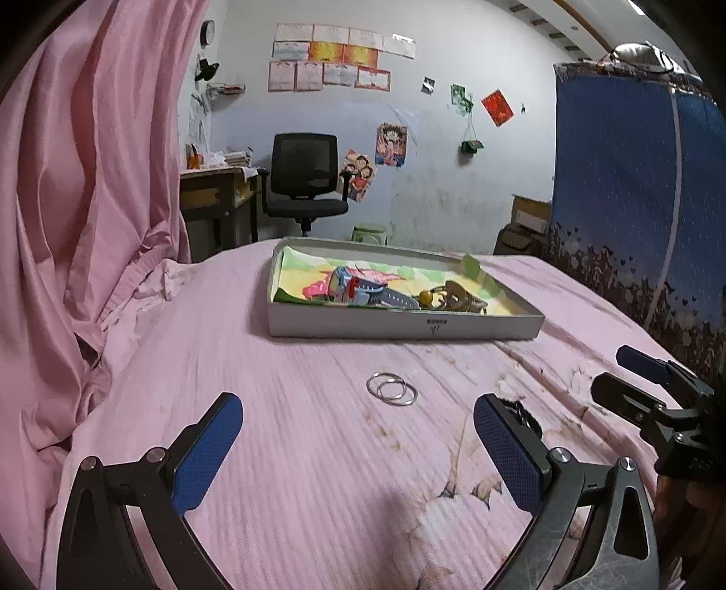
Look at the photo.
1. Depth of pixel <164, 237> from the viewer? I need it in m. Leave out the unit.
0.69
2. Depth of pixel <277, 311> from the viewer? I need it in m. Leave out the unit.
0.23
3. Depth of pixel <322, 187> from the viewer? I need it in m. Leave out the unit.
1.73
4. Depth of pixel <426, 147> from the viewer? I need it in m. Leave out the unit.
1.93
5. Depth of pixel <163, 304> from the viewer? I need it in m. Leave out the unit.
0.50
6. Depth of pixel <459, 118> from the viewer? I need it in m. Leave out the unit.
1.84
